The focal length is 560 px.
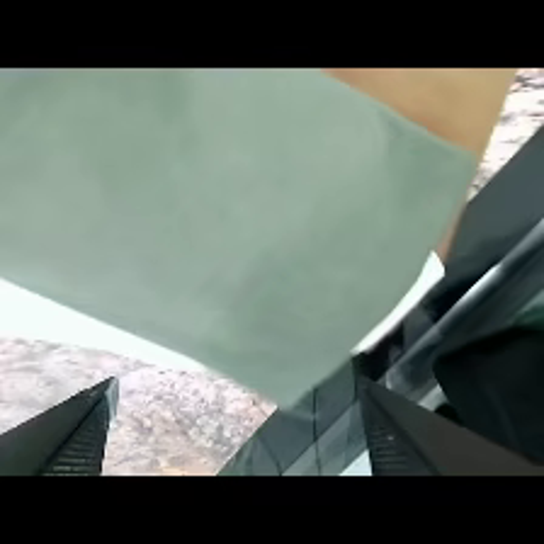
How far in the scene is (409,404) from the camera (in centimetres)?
16.8

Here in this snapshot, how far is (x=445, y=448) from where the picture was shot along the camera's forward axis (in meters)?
0.138

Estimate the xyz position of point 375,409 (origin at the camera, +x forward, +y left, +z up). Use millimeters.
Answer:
(173, -43, -33)

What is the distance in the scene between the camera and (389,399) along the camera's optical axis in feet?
0.563

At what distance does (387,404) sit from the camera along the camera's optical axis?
6.61 inches

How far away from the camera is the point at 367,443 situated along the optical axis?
0.604 feet

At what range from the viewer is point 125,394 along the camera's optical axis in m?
0.470

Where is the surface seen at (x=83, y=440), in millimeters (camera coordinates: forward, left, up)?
(163, 44, -40)

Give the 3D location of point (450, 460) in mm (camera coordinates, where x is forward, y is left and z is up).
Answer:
(132, -51, -37)

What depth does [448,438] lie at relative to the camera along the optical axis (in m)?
0.143

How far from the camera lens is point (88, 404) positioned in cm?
16.9

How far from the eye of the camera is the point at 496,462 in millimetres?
130
